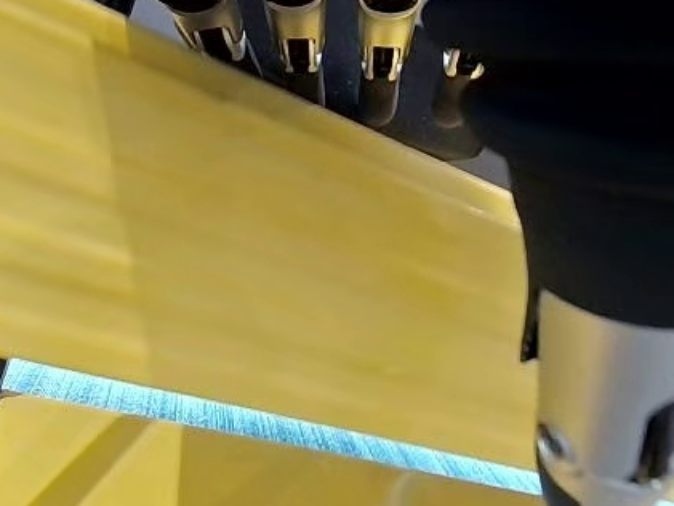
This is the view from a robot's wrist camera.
Q: What depth does the camera see the point at (32, 116) at?
a: 9.1 cm b: 18.8 cm c: 2.1 cm d: 4.4 cm
A: a
Q: From this vantage point, how far off is the point at (133, 226)?
a: 6.1 cm b: 10.5 cm
A: b
Q: How far off is the point at (56, 247) from whoever took this picture?
a: 10.3 cm b: 4.7 cm
A: a
Q: Judging from the image, how far is the point at (44, 10) from the point at (146, 255)?
a: 7.1 cm b: 4.9 cm c: 3.3 cm d: 2.3 cm
A: b
Q: How far is it from the point at (32, 116) over to the point at (56, 247)?
A: 2.7 cm
Q: Is the point at (248, 397) or is the point at (44, 10) the farther one from the camera?
a: the point at (44, 10) b: the point at (248, 397)
A: b
Q: How far from the camera would you say the point at (146, 255) is?
a: 5.0 cm b: 10.8 cm
A: b
